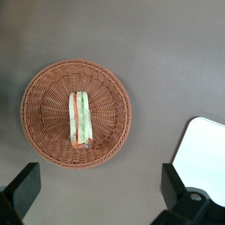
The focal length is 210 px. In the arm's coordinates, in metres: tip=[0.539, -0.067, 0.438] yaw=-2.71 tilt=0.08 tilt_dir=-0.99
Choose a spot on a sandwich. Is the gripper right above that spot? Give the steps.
Sandwich: pixel (80, 119)
Going straight down, the gripper lands at: (114, 105)
Gap right in the picture ≈ -0.082 m
Gap up in the picture ≈ -0.026 m
Picture right, in the arm's axes = (cos(yaw), sin(yaw)) = (cos(-2.71), sin(-2.71)) = (-0.908, -0.418)
Picture up, in the arm's axes = (-sin(yaw), cos(yaw)) = (0.418, -0.908)
Move = gap right × picture right + gap up × picture up = -0.082 × (-0.908, -0.418) + (-0.026) × (0.418, -0.908) = (0.064, 0.058) m
Goal = tip + move = (0.539, -0.067) + (0.064, 0.058) = (0.603, -0.009) m
Length of the move = √(0.064² + 0.058²) = 0.086 m
Lined up (within 0.02 m)? 0.086 ≥ 0.02, so no
